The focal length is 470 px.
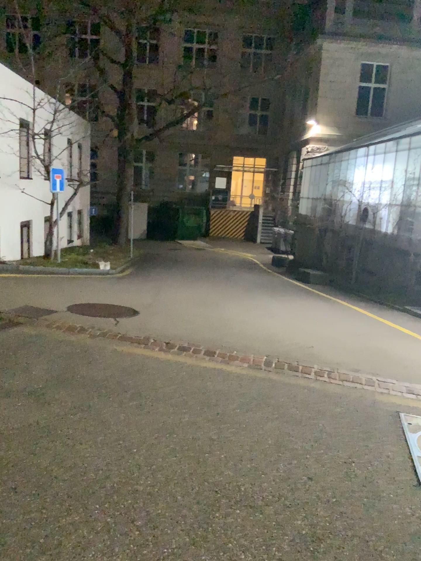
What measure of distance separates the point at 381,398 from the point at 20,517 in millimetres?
3183

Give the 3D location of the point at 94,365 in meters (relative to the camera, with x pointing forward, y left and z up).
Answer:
(4.34, 1.07, -0.85)

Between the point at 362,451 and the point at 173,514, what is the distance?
4.97 ft

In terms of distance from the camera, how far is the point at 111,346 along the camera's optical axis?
491cm

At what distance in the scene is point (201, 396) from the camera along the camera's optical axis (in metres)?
3.97

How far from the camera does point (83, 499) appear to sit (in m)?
2.50

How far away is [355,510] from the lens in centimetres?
264

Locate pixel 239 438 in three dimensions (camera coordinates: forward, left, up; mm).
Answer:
(3336, -210, -1173)

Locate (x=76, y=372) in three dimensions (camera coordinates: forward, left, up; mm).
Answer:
(4148, 1181, -874)

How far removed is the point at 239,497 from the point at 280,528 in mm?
305

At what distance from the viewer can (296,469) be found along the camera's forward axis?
9.86ft

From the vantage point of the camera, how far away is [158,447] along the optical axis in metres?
3.10

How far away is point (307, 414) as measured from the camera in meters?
3.82

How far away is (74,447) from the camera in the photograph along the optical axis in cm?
298

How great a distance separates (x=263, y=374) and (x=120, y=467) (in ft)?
6.84

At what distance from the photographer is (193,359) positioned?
15.7 ft
